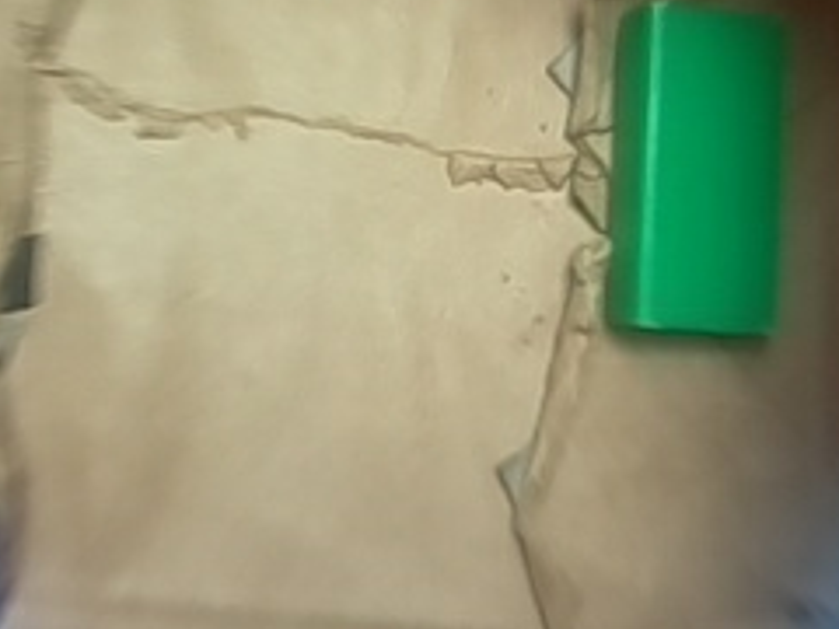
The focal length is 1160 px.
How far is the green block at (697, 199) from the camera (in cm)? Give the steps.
Actual size ≈ 6.1 cm
Edge pixels: (693, 329), (703, 8)
Apparent size = √((703 − 693)² + (329 − 8)²) = 321 px
Distance from the camera = focal length × actual size / apparent size = 1160 × 6.1 / 321 = 22.0 cm
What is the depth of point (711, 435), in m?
0.22
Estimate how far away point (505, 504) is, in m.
0.22
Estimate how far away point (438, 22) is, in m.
0.23
